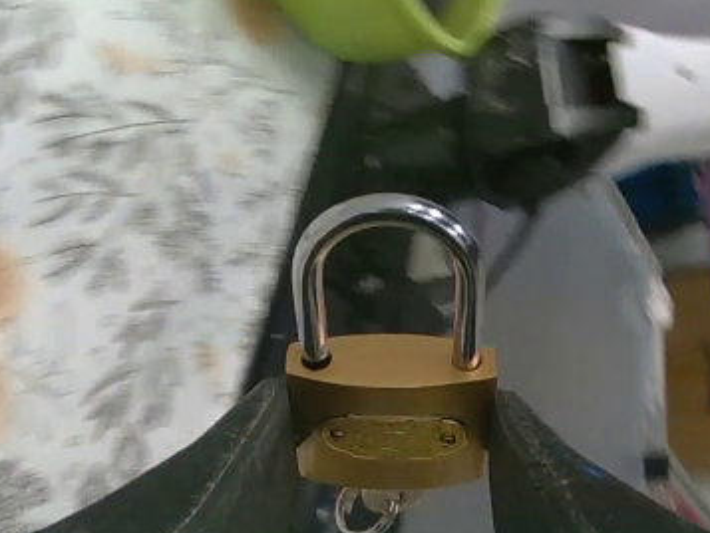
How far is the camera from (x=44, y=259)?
0.281 metres

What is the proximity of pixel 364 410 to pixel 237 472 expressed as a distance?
0.127ft

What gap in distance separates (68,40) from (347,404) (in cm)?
24.0

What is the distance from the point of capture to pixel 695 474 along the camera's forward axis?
84.39 inches

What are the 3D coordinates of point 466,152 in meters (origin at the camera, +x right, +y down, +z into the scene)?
(0.060, -0.061, 0.421)

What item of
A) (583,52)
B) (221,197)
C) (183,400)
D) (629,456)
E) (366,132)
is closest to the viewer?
(183,400)

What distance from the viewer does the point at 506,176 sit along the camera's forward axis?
15.88 inches

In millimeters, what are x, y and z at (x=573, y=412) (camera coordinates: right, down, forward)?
(184, 123, 641)

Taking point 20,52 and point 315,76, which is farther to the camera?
point 315,76

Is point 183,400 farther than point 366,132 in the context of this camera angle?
No

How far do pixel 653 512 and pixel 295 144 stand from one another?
35.1cm

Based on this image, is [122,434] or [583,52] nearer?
[122,434]

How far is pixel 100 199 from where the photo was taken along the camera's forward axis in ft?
1.008

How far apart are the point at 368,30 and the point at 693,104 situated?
0.172 metres

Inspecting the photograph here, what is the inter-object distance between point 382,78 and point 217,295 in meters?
0.217

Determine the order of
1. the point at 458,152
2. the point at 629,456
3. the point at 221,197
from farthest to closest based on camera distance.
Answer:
the point at 629,456 → the point at 458,152 → the point at 221,197

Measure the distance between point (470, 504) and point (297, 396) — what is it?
1.213 feet

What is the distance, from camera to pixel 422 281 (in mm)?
483

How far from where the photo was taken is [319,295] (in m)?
0.132

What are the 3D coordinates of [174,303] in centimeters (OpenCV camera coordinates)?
(-7.3, 1.5, 32.3)

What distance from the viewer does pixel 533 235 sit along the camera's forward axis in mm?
656

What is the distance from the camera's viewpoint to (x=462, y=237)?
0.413 ft

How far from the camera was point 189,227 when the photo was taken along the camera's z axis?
1.118ft
